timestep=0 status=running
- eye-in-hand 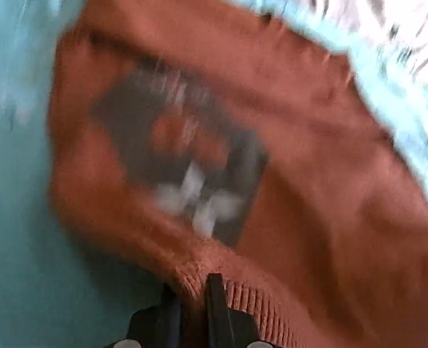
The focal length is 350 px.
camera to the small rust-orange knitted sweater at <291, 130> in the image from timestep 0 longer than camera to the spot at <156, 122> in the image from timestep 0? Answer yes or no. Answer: yes
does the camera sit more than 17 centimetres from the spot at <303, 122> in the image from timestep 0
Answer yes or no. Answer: yes
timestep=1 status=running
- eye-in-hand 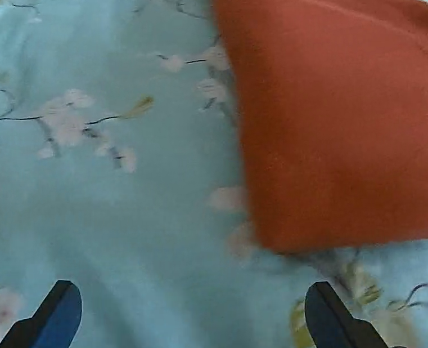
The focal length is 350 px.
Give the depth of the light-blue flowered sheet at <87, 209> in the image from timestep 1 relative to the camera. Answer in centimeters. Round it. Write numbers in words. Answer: eighteen centimetres
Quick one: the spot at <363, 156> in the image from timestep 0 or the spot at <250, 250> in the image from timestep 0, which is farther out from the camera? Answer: the spot at <363, 156> in the image from timestep 0
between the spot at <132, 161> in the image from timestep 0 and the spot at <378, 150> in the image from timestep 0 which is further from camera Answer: the spot at <378, 150> in the image from timestep 0
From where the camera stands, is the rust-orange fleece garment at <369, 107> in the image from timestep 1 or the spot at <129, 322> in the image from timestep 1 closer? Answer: the spot at <129, 322> in the image from timestep 1
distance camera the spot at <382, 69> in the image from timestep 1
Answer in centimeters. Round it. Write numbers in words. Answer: twenty-one centimetres
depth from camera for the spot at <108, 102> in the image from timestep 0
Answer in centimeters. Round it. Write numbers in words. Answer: twenty-one centimetres
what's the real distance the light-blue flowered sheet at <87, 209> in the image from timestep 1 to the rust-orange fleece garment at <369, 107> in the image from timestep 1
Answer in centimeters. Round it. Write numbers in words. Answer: seventeen centimetres
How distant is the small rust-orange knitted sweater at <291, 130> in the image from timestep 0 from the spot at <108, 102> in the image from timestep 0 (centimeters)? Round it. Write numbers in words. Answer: eighteen centimetres
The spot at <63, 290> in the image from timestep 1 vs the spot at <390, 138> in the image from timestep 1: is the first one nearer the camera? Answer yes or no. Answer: yes
